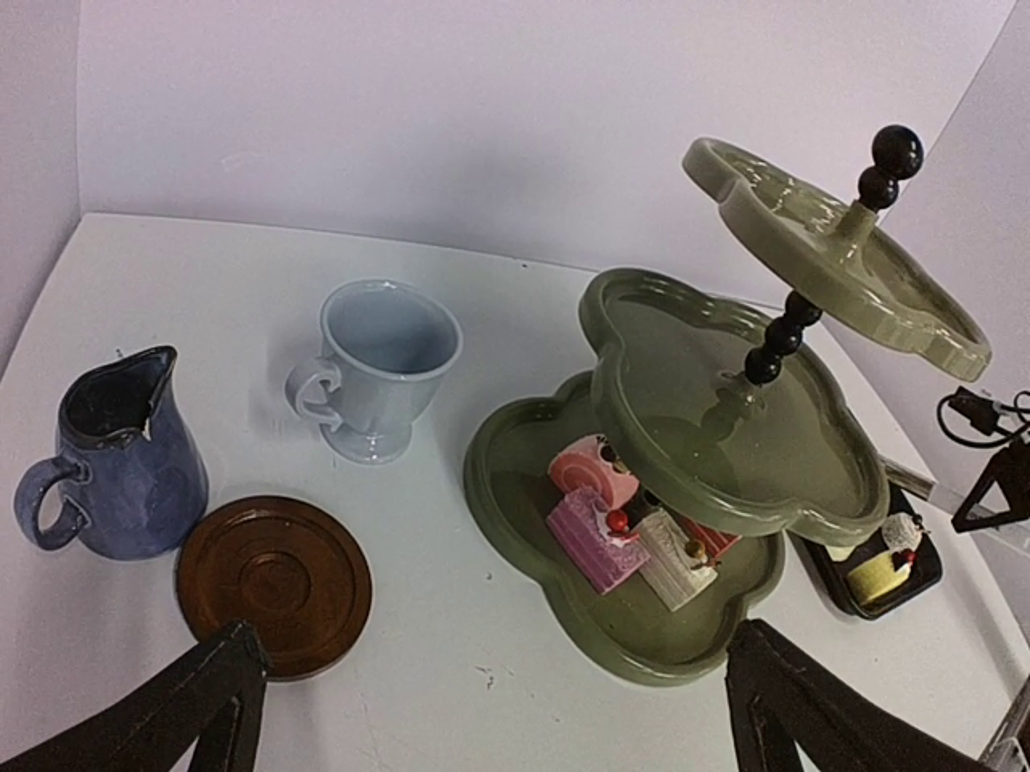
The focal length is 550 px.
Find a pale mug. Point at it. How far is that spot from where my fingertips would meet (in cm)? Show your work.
Where the fingertips would meet: at (498, 659), depth ≈ 9.3 cm
Pale mug: at (391, 341), depth ≈ 35.6 cm
Ahead = object depth − fingertip depth = 35.6 − 9.3 = 26.3 cm
Right of the fingertips ≈ -7.1 cm
Down from the fingertips ≈ -7.7 cm
Distance = √(ahead² + right² + down²) = √(26.3² + (-7.1)² + (-7.7)²) = 28.3 cm
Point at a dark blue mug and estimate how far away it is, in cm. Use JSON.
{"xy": [126, 467], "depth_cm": 21.9}
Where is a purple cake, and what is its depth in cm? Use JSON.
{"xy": [605, 555], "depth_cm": 33.0}
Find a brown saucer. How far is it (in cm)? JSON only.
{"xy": [266, 562], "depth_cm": 27.6}
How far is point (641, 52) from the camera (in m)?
0.47
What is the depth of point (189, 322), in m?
0.38
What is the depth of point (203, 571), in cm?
25.4
